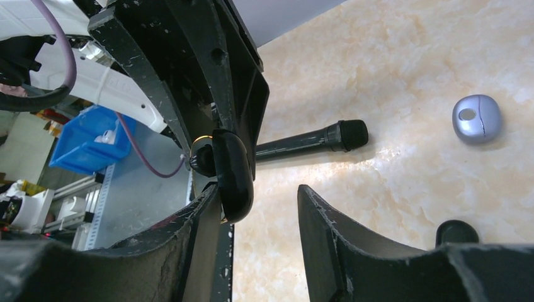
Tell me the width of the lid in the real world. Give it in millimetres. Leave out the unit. 19
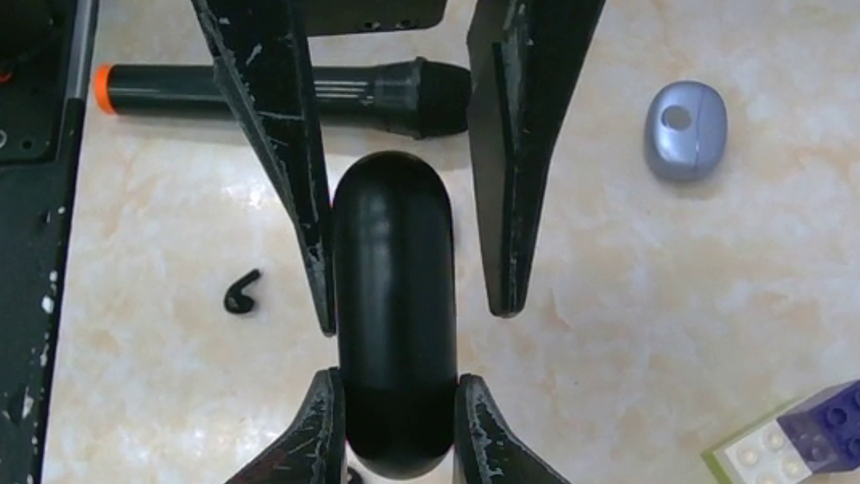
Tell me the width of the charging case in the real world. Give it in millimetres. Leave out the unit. 23
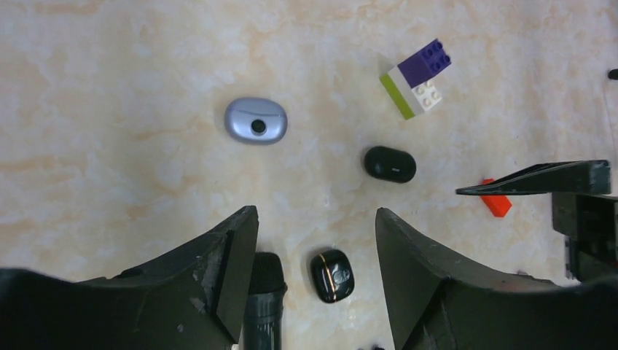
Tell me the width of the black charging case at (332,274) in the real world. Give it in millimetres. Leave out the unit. 41
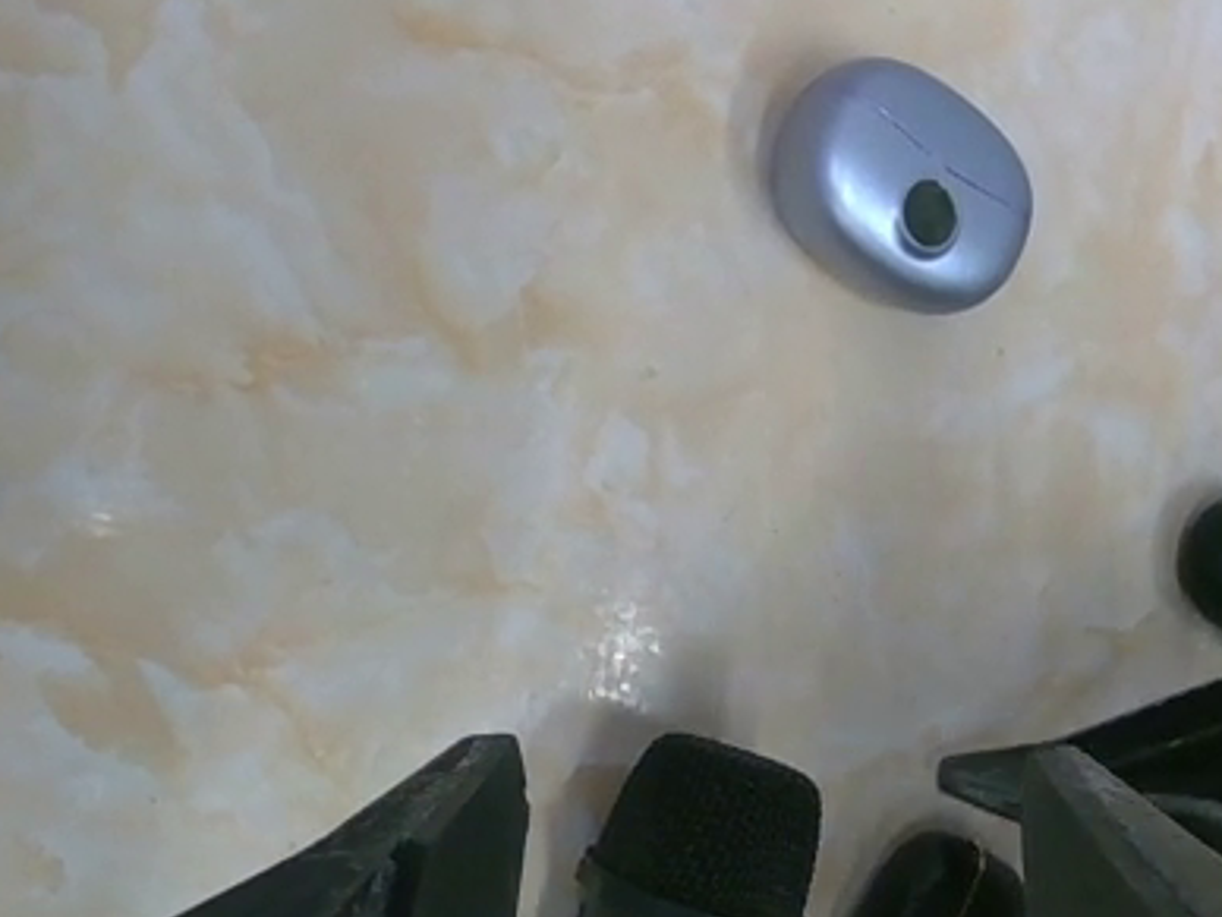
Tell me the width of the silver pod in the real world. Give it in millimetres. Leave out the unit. 62
